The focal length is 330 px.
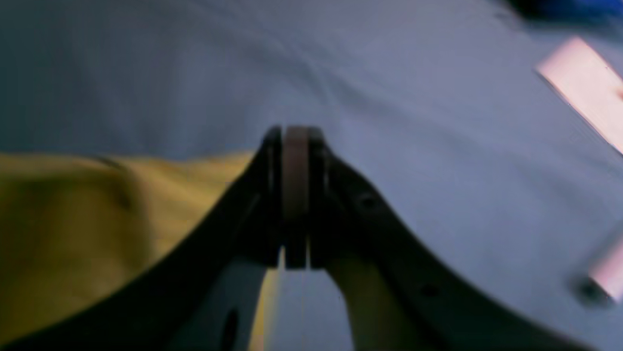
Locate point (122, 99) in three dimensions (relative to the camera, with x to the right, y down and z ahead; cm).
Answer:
(-14.0, -5.6, 23.7)

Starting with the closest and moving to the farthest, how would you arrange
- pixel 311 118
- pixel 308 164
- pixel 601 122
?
pixel 308 164, pixel 311 118, pixel 601 122

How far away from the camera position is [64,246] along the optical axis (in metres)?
0.203

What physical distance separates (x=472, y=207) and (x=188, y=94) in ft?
0.803

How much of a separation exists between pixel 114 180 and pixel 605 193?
412 mm

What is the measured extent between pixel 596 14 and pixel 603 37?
0.027 meters

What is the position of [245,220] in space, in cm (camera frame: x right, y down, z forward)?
(-1.5, 1.0, 7.6)

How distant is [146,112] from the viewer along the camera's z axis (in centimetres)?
23.8

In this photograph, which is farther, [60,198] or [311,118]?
[311,118]

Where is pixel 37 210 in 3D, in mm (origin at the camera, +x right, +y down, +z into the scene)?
(-176, 23, 205)

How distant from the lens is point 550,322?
263 mm

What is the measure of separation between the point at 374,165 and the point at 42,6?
29.0cm

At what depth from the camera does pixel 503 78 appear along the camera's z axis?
313mm

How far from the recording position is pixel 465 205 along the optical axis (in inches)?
10.73

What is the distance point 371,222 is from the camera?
74 mm

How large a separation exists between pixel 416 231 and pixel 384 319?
204mm

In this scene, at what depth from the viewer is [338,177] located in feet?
0.292

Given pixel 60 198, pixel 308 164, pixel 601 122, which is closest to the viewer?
pixel 308 164

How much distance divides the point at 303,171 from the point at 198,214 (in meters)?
0.156

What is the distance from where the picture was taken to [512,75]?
0.316 meters

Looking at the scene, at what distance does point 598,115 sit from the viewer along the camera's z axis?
1.065 feet

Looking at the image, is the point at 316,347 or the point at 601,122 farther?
the point at 601,122

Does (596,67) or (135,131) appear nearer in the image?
(135,131)
